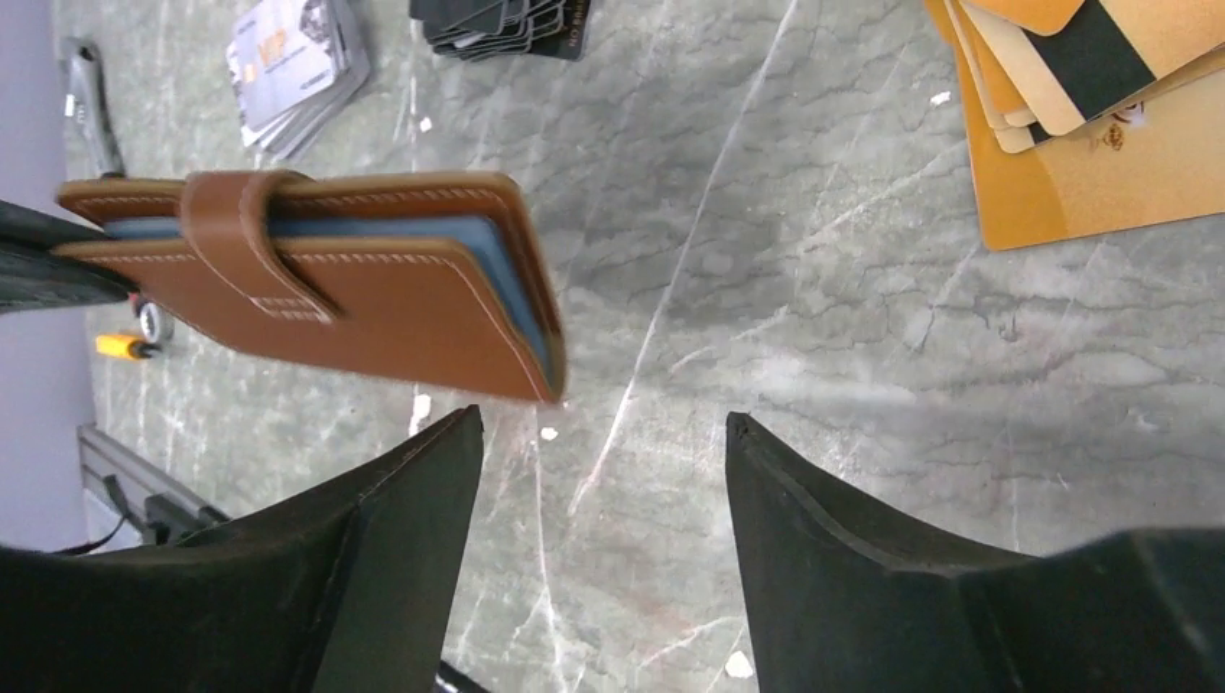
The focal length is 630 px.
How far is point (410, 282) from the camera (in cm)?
12.3
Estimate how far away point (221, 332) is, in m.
0.163
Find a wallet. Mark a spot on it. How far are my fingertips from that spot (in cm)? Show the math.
Where the fingertips would meet: pixel (599, 422), depth ≈ 14.9 cm
Wallet: pixel (371, 275), depth ≈ 12.3 cm
Forward = object depth - fingertip depth = 12.3 - 14.9 = -2.6 cm
Right of the fingertips ≈ -4.4 cm
Down from the fingertips ≈ -3.2 cm
Straight-line distance = √(forward² + right² + down²) = √((-2.6)² + (-4.4)² + (-3.2)²) = 6.0 cm
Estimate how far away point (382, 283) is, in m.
0.125
